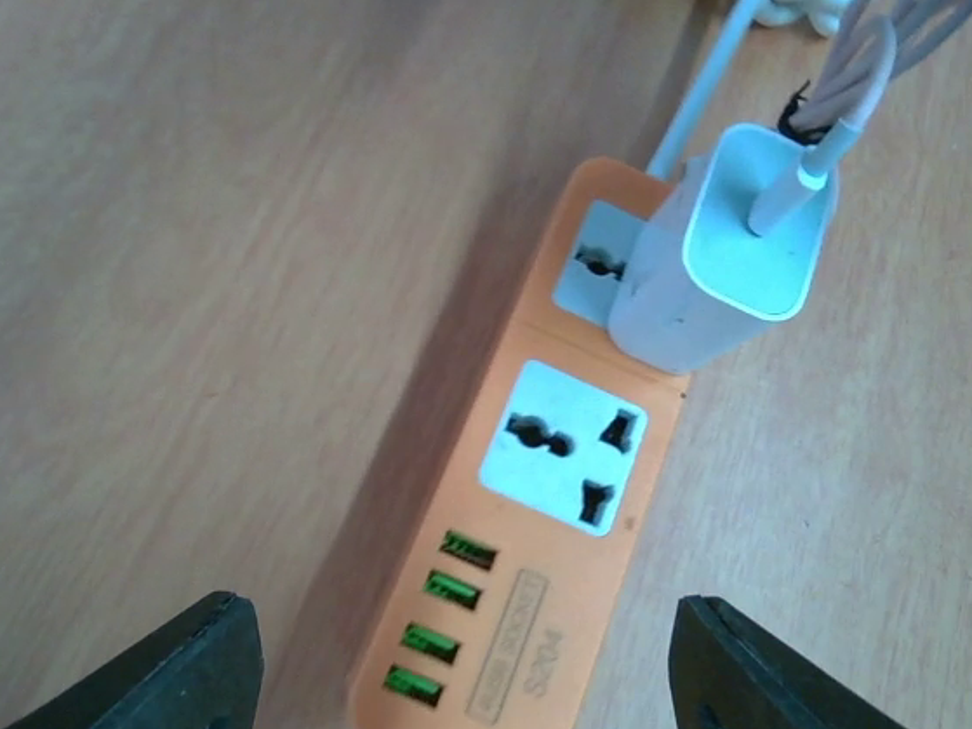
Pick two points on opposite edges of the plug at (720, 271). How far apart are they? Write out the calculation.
Actual size ≈ 5.6 cm
Edge pixels: (678, 373), (777, 135)
Apparent size = √((777 - 678)² + (373 - 135)²) = 258 px
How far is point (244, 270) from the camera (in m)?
0.195
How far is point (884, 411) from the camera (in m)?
0.212
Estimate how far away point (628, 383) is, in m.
0.169
